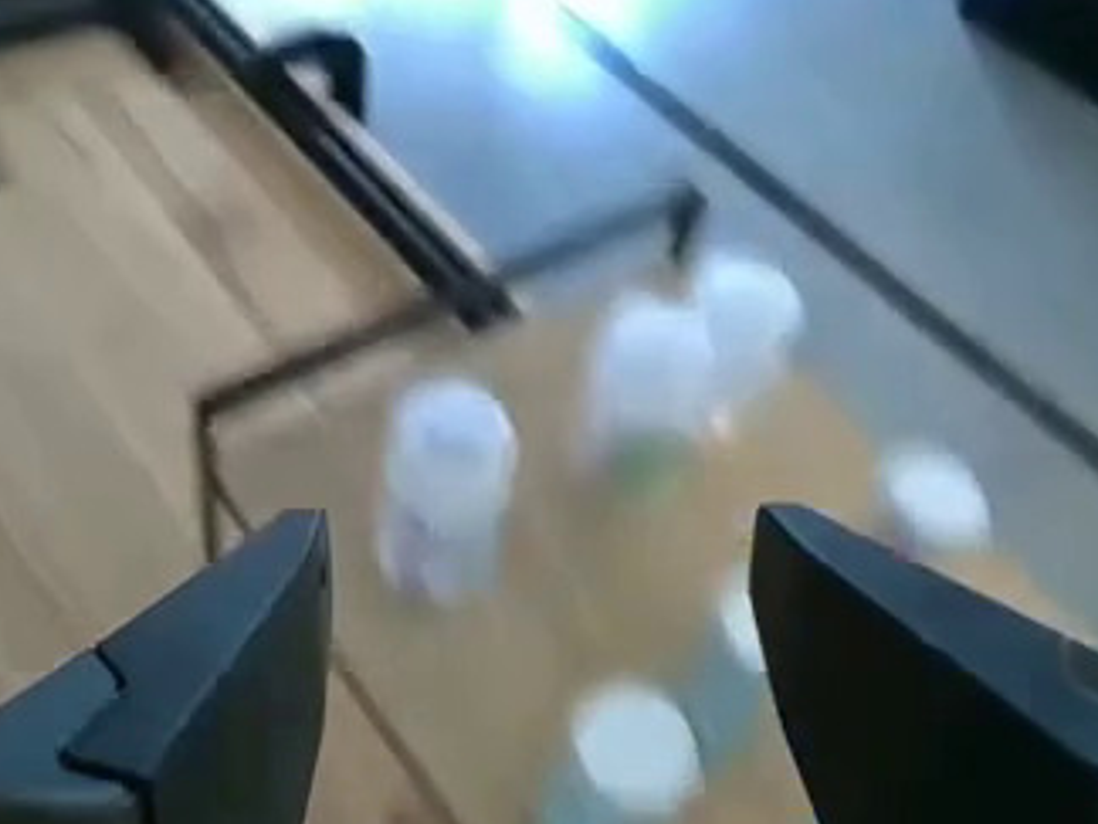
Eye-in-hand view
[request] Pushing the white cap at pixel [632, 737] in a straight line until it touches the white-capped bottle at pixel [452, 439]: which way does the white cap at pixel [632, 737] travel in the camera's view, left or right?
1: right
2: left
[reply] 2: left
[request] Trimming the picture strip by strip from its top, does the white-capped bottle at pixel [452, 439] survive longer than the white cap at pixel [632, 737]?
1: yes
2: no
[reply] 2: no
